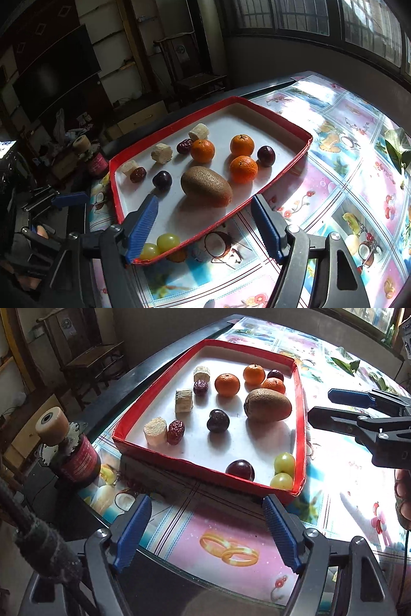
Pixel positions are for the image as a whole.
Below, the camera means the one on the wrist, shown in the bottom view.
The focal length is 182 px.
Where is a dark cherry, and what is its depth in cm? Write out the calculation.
Location: (217, 420)
Endpoints: (215, 433), (222, 410)
Apparent size = sqrt((222 - 215)^2 + (433 - 410)^2) = 24 px
Physical size ≈ 2.7 cm
Distance = focal length * physical size / apparent size = 182 * 2.7 / 24 = 20.5 cm
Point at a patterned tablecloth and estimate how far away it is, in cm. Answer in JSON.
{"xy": [341, 455], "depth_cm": 20.0}
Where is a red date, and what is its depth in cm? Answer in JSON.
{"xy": [200, 388], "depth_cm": 24.0}
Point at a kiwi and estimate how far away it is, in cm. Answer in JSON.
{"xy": [268, 404], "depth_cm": 19.5}
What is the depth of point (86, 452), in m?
0.157
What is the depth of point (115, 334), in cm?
143.0
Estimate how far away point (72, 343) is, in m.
0.976
